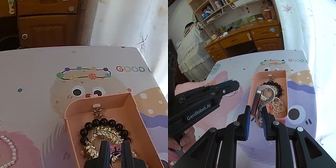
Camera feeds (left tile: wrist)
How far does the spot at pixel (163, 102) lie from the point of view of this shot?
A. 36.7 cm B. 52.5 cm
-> A
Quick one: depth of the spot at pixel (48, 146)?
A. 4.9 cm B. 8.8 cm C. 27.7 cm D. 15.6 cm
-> C
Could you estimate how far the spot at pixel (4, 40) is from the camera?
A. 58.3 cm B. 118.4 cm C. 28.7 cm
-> B
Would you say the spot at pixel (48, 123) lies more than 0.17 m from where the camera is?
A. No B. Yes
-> B
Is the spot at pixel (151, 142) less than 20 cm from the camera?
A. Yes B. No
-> B
